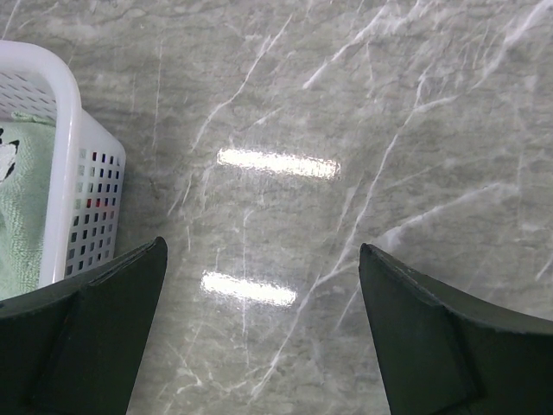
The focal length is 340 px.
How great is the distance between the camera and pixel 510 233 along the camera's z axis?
0.23 meters

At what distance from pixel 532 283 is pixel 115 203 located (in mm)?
313

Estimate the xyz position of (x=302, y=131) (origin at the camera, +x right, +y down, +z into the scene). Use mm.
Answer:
(21, -60, 259)

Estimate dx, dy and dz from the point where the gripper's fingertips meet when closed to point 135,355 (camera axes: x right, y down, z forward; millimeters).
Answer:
(-44, 34, -31)

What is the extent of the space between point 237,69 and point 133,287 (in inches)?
8.16

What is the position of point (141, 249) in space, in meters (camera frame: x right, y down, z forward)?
(-0.052, 0.015, 0.131)

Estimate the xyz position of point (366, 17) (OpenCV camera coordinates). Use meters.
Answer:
(0.068, -0.143, 0.250)

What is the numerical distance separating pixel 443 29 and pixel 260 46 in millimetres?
135

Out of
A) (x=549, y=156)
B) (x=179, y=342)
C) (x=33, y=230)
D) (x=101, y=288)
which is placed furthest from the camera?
(x=179, y=342)

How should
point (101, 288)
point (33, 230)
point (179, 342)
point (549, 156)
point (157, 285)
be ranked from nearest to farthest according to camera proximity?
point (101, 288), point (157, 285), point (33, 230), point (549, 156), point (179, 342)

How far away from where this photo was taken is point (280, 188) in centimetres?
26.3

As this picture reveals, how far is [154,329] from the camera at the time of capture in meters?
0.28

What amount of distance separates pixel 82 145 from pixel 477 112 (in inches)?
10.46

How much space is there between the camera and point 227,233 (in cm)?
27.1

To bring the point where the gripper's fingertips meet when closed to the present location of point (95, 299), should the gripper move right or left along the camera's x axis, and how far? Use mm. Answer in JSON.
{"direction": "left", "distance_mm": 43}

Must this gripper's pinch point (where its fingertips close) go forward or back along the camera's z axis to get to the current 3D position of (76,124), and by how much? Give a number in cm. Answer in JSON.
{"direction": "forward", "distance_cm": 2.7}

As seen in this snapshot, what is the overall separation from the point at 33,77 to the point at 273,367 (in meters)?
0.25

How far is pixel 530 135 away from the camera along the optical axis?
0.756 ft

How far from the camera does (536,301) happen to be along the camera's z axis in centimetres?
23.0

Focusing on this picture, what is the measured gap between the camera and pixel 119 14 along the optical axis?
0.944 ft

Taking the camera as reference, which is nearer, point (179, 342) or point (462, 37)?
point (462, 37)

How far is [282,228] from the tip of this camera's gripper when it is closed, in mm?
114

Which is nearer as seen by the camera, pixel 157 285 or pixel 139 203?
pixel 157 285

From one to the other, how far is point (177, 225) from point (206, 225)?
0.084ft

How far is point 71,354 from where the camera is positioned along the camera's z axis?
82mm

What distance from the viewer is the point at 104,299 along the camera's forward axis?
9.6 centimetres
